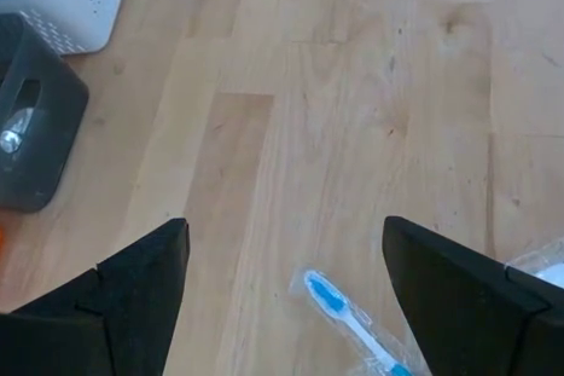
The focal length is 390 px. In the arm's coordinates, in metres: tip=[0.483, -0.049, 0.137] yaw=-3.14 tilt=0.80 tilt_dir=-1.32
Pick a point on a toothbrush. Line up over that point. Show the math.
Toothbrush: at (333, 302)
Spot straight below the gripper: (321, 284)
Gap right in the image ≈ 0.007 m
Gap up in the image ≈ -0.010 m
Image right, in the arm's axes = (cos(yaw), sin(yaw)) = (cos(-3.14), sin(-3.14)) = (-1.000, -0.002)
Image up, in the arm's axes = (-sin(yaw), cos(yaw)) = (0.002, -1.000)
Move = gap right × image right + gap up × image up = 0.007 × (-1.000, -0.002) + (-0.010) × (0.002, -1.000) = (-0.007, 0.010) m
Goal = tip + move = (0.483, -0.049) + (-0.007, 0.010) = (0.476, -0.039) m
Length of the move = √((-0.007)² + 0.010²) = 0.012 m
Lined up before moving (within 0.02 m)? 0.012 < 0.02, so yes
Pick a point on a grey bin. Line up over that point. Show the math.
Grey bin: at (4, 92)
Spot straight below the gripper: (321, 284)
Gap right in the image ≈ -0.191 m
Gap up in the image ≈ 0.118 m
Image right, in the arm's axes = (cos(yaw), sin(yaw)) = (cos(-3.14), sin(-3.14)) = (-1.000, -0.002)
Image up, in the arm's axes = (-sin(yaw), cos(yaw)) = (0.002, -1.000)
Move = gap right × image right + gap up × image up = -0.191 × (-1.000, -0.002) + 0.118 × (0.002, -1.000) = (0.191, -0.118) m
Goal = tip + move = (0.483, -0.049) + (0.191, -0.118) = (0.674, -0.167) m
Length of the move = √(0.191² + (-0.118)²) = 0.225 m
Lined up before moving (within 0.02 m)? 0.225 ≥ 0.02, so no
